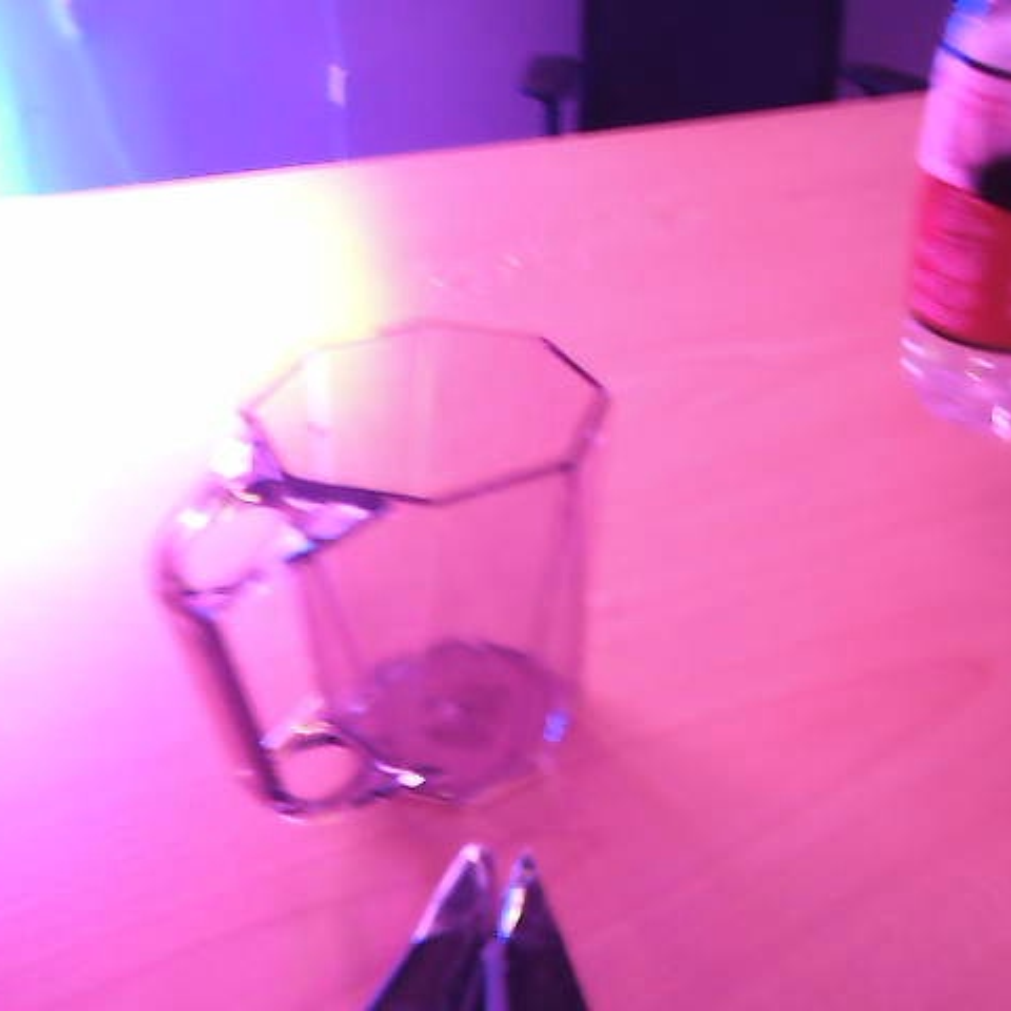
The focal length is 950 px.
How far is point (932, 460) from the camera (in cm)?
39.4
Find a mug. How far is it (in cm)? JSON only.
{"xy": [373, 548], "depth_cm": 18.9}
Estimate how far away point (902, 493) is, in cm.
37.3
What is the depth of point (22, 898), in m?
0.228
